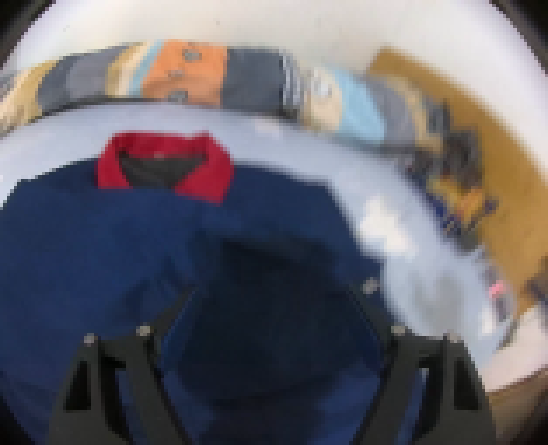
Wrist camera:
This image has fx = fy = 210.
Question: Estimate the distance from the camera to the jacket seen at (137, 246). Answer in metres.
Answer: 0.141 m

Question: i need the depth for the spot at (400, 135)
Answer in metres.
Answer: 0.455 m

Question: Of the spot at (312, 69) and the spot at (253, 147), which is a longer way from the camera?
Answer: the spot at (312, 69)

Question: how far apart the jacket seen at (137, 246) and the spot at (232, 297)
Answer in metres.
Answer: 0.085 m

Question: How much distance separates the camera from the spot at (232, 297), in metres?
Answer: 0.153 m

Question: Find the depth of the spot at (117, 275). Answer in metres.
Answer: 0.125 m

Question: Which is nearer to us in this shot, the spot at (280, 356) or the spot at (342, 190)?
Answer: the spot at (280, 356)

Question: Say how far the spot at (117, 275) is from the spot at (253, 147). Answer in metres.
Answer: 0.291 m

